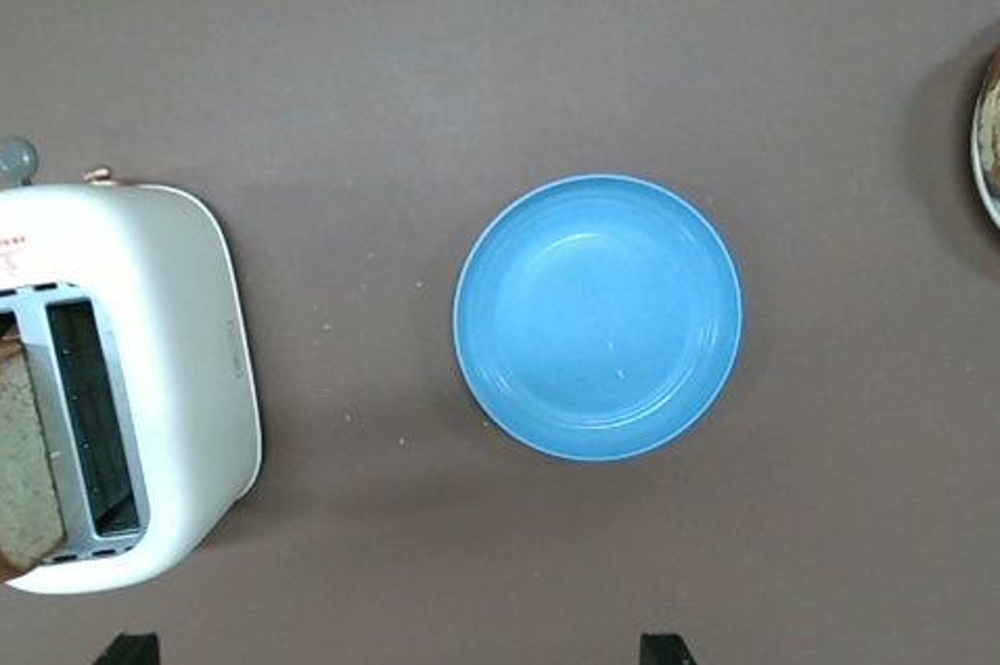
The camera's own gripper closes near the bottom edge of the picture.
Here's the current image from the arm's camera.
**Question:** How far must I translate sideways so my jaws align with the blue plate located at [599, 291]? Give it in centimeters.
**Answer:** right: 11.2 cm

**Question:** In the image from the wrist camera, what shift lines the gripper up on the toaster located at [109, 272]? Give it in centimeters.
**Answer:** left: 16.8 cm and up: 7.6 cm

**Question:** What's the forward offset of the blue plate located at [599, 291] from the fingertips along the tool axis? Give it in centimeters.
**Answer:** around 41.5 cm

